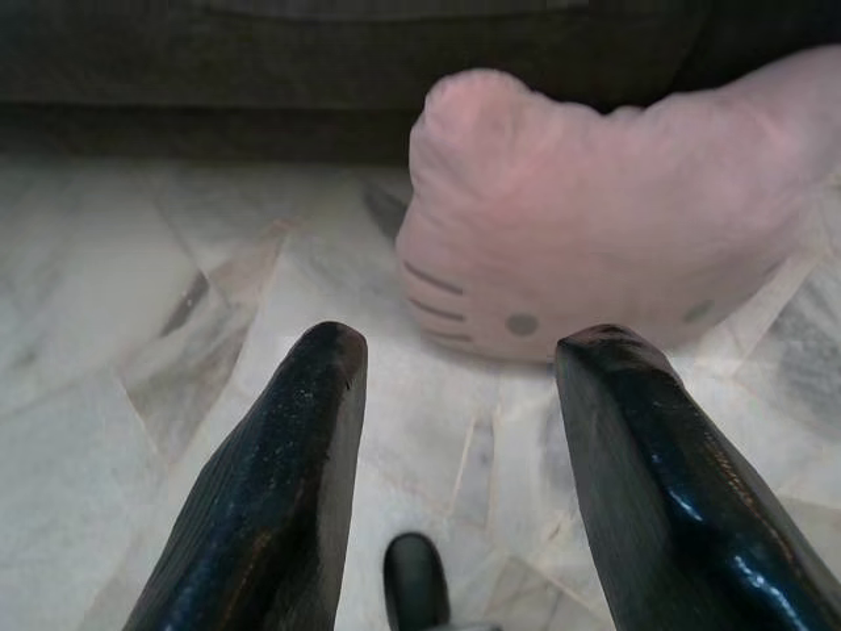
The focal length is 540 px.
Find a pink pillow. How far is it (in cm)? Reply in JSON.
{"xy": [561, 217], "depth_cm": 44.7}
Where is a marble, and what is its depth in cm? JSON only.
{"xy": [80, 463], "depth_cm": 66.3}
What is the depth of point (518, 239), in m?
0.46
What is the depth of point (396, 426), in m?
0.66
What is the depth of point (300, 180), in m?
0.82
